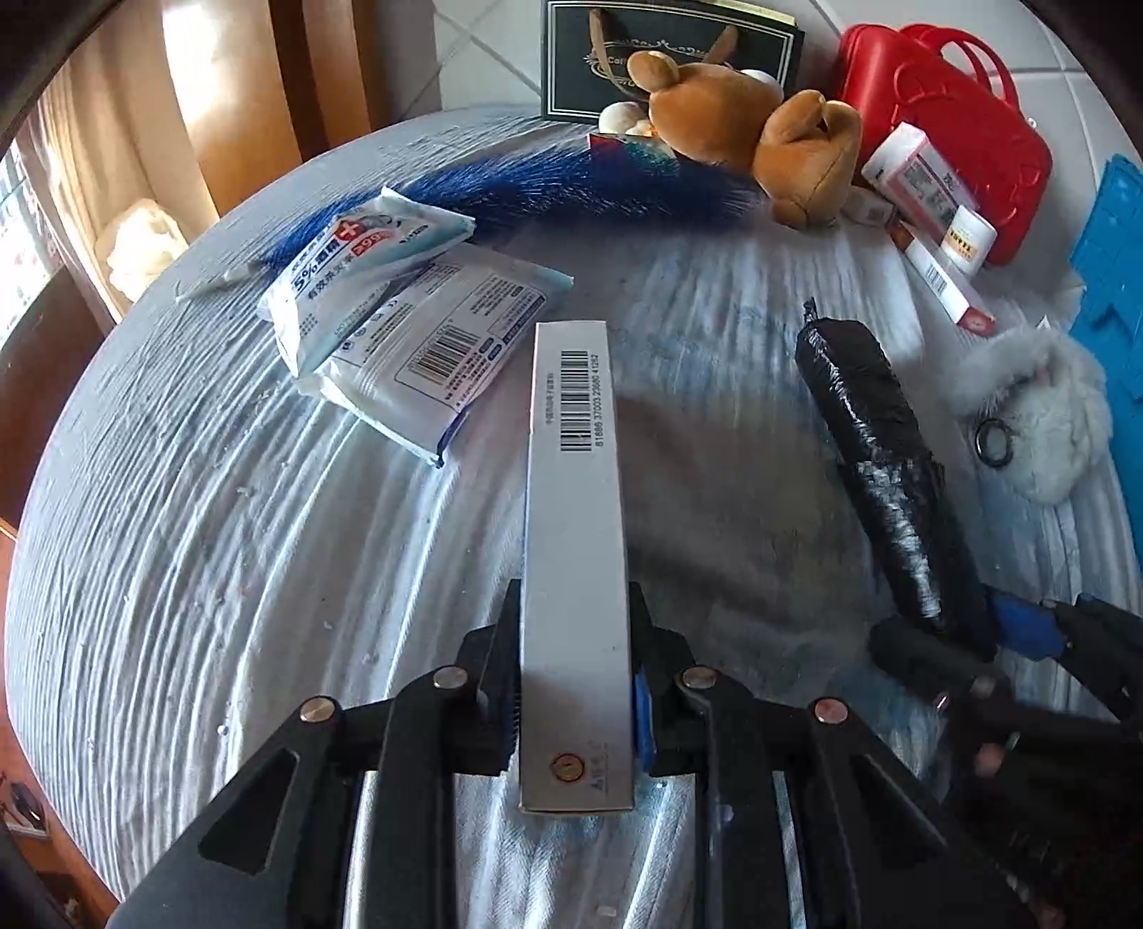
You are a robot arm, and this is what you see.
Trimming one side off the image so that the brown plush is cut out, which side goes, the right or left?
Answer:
right
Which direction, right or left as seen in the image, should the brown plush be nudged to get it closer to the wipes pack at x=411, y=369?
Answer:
left
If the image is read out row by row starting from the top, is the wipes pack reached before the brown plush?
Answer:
no
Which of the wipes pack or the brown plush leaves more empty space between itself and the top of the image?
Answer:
the wipes pack
